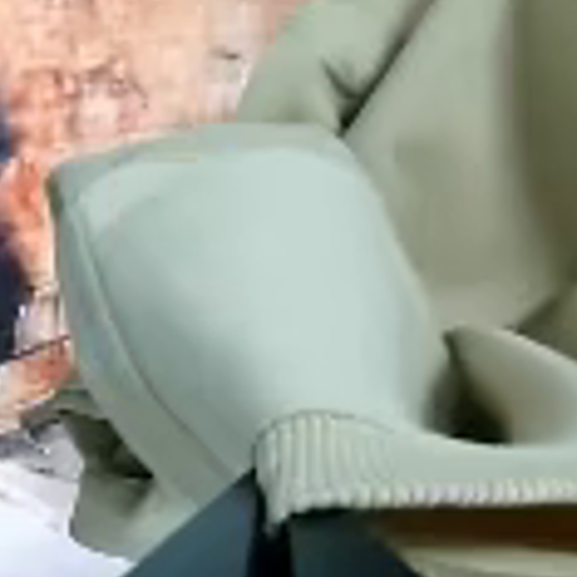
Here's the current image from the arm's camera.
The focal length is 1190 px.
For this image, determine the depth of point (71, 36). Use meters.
About 0.384 m.
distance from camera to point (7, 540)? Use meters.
About 0.393 m.
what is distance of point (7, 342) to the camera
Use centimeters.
About 38.5 cm.
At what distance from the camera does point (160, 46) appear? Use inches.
About 15.6 in.
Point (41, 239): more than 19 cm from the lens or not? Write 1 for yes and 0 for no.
1
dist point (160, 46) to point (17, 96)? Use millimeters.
About 51 mm.
